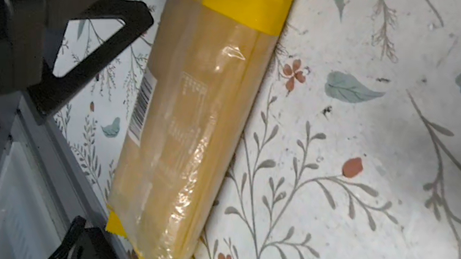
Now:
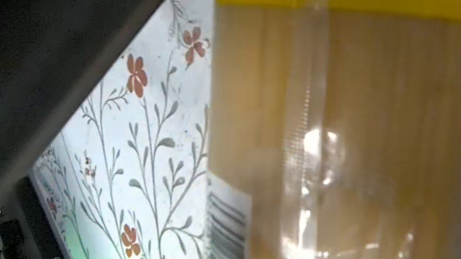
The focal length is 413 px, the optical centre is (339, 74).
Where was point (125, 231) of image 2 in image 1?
out of view
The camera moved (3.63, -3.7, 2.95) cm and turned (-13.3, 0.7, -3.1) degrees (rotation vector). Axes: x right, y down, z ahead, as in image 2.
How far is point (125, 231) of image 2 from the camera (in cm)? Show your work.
Match in image 1: out of view, so can't triangulate
Estimated depth ~ 20.6 cm
